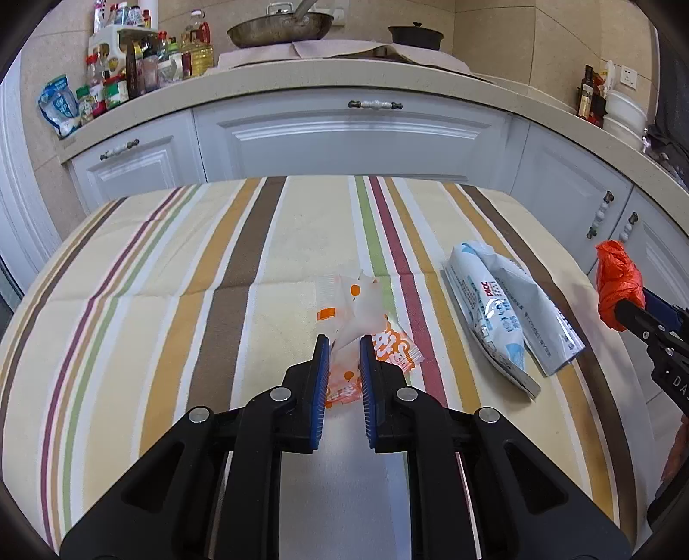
distance from camera to the beige counter at 301,82? [cm] Roughly is fine. Return JSON.
Answer:
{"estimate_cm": 40}
distance from camera to pixel 482,233? [cm] Roughly is fine. Return JSON.
Answer:
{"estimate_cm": 26}
distance from camera to the striped tablecloth at 172,301? [cm] Roughly is fine. Return JSON.
Answer:
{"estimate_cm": 18}
distance from camera to the orange-and-white snack wrapper at 366,318? [cm] Roughly is fine. Return JSON.
Answer:
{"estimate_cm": 13}
distance from camera to pixel 240,272? [cm] Roughly is fine. Return JSON.
Answer:
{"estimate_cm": 21}
distance from camera to pixel 384,88? [cm] Roughly is fine. Return JSON.
Answer:
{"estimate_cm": 45}
Which sits closer to the camera, pixel 398,105 or pixel 549,303, in this frame? Return JSON.
Answer:
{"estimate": "pixel 549,303"}
